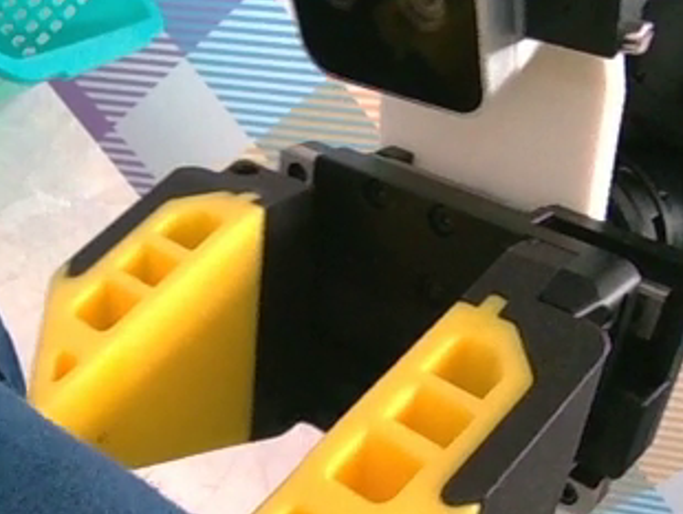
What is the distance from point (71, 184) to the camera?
0.60 meters

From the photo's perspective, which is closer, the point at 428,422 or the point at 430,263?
the point at 428,422

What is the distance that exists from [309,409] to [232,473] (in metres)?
0.35

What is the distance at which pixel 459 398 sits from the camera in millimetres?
129

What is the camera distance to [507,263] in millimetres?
150

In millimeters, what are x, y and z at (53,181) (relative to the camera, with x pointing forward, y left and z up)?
(583, 193, 50)

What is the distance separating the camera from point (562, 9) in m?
0.14

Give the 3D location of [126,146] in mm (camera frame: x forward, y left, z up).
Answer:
(744, 183, 92)

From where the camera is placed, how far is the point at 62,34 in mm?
625

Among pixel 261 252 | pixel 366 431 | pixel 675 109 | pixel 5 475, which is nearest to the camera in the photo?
pixel 5 475

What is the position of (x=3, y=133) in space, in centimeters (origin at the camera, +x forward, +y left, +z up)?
(57.0, 22.1, 8.0)

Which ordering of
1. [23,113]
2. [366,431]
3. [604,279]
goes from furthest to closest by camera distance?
[23,113] → [604,279] → [366,431]

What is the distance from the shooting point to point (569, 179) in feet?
0.56

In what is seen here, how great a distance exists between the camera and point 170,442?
0.544 ft

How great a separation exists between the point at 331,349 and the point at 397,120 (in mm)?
53

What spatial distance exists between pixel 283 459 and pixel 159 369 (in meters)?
0.46

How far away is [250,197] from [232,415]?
46 millimetres

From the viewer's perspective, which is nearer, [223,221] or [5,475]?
[5,475]

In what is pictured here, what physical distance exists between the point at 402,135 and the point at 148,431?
83 mm

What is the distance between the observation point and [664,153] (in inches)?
8.90

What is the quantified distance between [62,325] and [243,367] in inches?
1.67

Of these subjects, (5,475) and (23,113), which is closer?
(5,475)

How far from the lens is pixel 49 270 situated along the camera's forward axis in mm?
514
